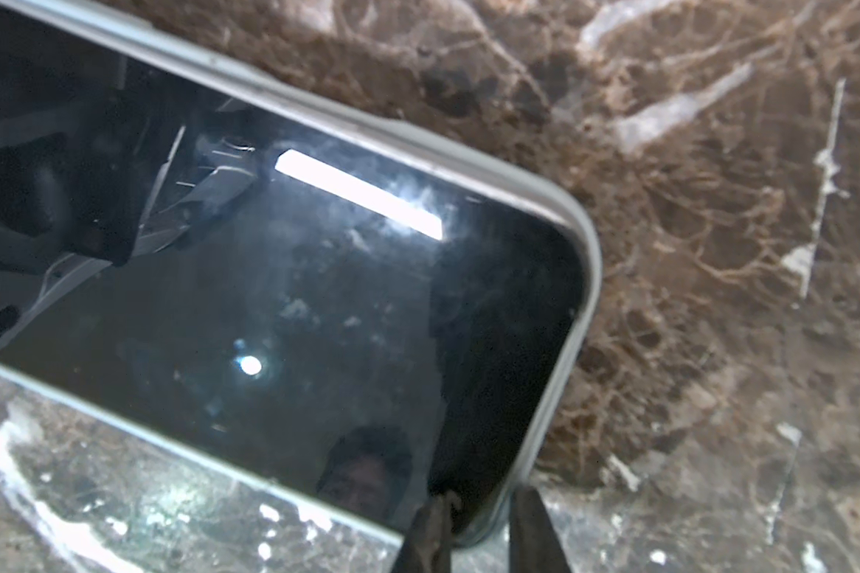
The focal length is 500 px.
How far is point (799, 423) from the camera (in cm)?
9.3
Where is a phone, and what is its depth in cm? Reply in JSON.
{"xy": [282, 282], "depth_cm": 9.1}
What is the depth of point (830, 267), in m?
0.086
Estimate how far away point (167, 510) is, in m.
0.118
